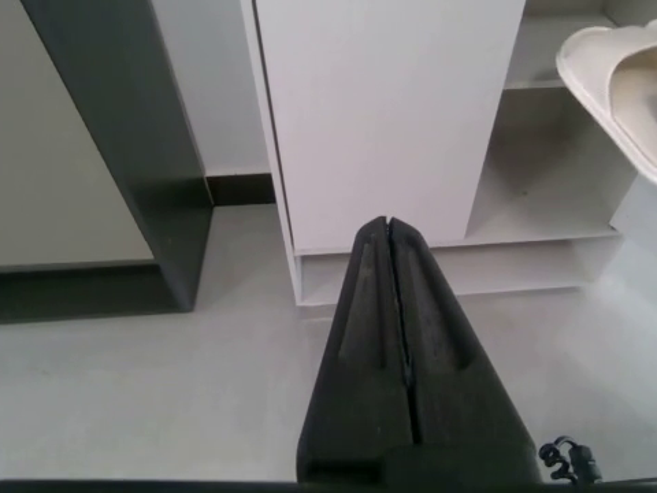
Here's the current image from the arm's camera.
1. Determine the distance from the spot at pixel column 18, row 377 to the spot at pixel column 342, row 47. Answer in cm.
The distance of the spot at pixel column 18, row 377 from the spot at pixel column 342, row 47 is about 40.0cm.
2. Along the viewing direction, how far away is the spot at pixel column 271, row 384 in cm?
The distance from the camera to the spot at pixel column 271, row 384 is 39.5cm.
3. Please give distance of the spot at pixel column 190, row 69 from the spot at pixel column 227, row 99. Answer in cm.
Straight-line distance, the spot at pixel column 190, row 69 to the spot at pixel column 227, row 99: 4.3cm.
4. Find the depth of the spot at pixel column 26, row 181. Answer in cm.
The distance between the camera and the spot at pixel column 26, row 181 comes out to 31.8cm.
